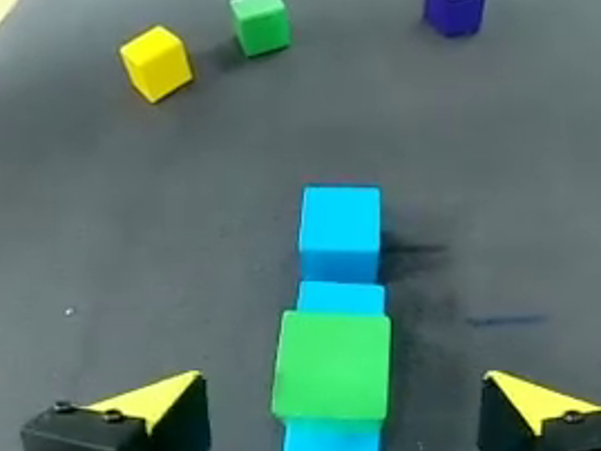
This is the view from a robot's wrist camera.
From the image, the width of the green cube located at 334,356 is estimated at 3.0 cm.
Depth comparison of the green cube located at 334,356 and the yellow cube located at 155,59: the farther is the yellow cube.
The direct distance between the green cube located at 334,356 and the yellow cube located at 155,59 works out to 21.1 cm.
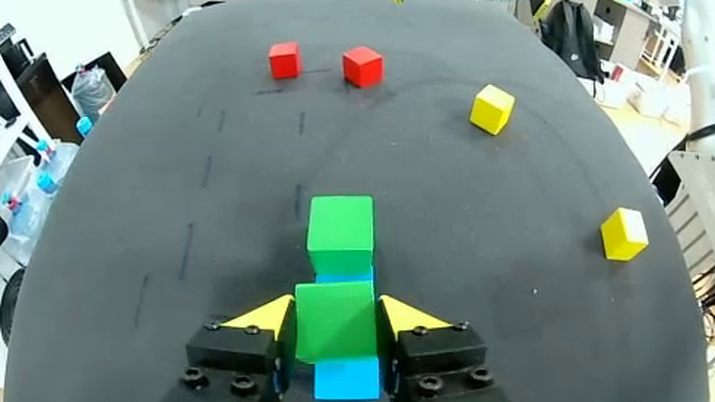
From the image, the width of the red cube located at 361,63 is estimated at 4.0 cm.
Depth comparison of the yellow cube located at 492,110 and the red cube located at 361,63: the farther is the red cube.
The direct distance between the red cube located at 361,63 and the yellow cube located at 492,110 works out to 13.3 cm.
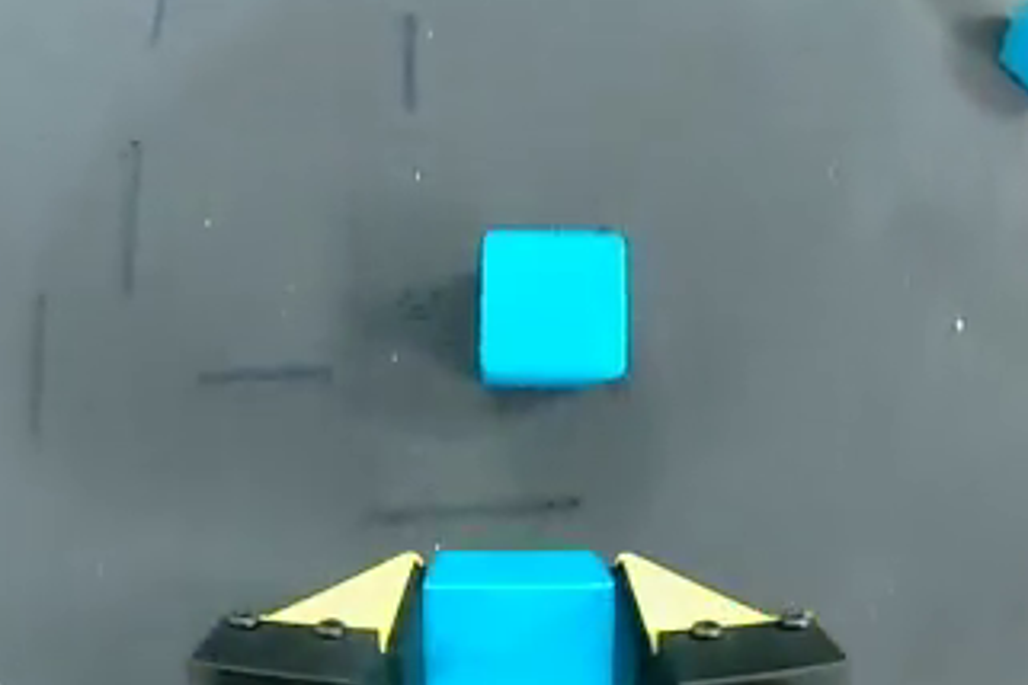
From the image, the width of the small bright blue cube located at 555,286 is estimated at 3.0 cm.
